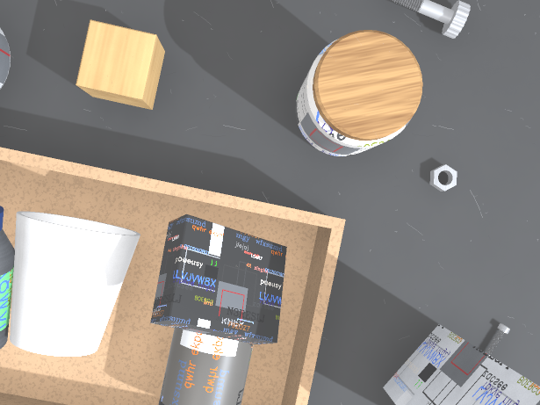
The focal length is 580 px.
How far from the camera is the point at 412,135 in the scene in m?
0.48

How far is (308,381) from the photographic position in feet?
1.33

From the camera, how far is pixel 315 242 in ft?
1.55

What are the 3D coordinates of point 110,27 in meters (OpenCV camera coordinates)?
(-0.117, -0.128, 0.424)

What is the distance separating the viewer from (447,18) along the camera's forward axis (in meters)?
0.47

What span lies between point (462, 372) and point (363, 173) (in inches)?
6.85

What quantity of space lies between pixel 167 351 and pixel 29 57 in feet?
0.87

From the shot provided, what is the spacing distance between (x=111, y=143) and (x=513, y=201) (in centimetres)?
34.0

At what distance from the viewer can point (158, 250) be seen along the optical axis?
1.547 feet

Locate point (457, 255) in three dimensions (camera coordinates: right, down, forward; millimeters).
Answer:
(159, 45, 486)

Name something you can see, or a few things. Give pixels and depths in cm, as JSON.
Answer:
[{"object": "cup", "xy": [66, 281], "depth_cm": 38.8}, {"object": "jar", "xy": [358, 93], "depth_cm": 37.0}, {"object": "nut", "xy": [450, 176], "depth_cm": 47.9}]

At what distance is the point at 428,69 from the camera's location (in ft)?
1.59

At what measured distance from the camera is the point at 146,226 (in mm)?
471

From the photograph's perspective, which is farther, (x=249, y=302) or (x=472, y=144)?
(x=472, y=144)

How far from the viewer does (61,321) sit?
15.46 inches

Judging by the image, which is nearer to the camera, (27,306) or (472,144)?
(27,306)

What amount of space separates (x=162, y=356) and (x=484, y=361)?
0.25 metres
